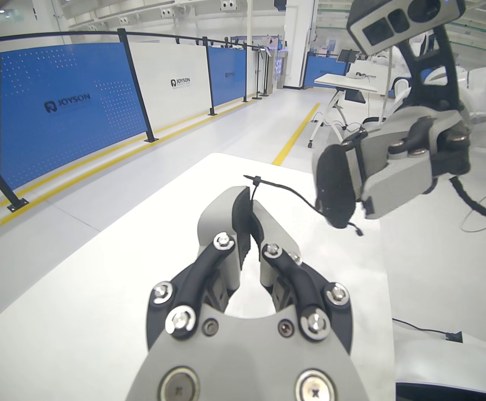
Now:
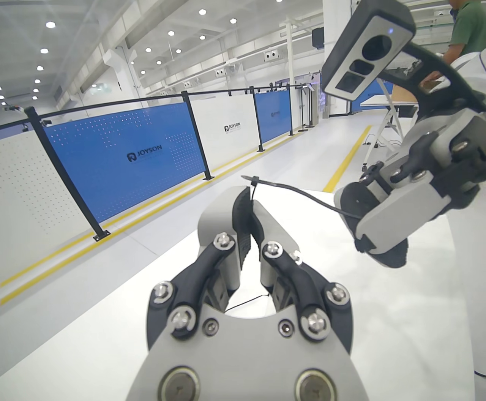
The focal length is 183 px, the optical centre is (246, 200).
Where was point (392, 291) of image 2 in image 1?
[330, 254]
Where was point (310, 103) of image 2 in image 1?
[266, 69]
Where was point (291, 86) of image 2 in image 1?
[248, 46]
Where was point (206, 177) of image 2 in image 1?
[149, 139]
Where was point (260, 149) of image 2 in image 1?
[211, 113]
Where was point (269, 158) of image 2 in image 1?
[221, 124]
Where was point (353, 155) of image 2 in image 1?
[302, 131]
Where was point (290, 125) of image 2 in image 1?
[244, 90]
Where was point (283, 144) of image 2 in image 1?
[235, 110]
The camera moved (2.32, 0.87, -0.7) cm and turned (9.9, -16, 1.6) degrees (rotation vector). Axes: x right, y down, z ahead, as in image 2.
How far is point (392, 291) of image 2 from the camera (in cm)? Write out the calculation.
Same point in image 1: (330, 254)
Lens distortion: too large to triangulate
Estimated depth ~ 30.0 cm
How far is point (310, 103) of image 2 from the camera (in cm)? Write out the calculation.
Same point in image 1: (266, 69)
Lens distortion: small
With the camera's turn undone = (266, 69) rotated by (-9.9, 16, -1.6) degrees = (313, 104)
Parallax in x = 313 - 310 = 3 px, too small to triangulate
Estimated depth ~ 455.6 cm
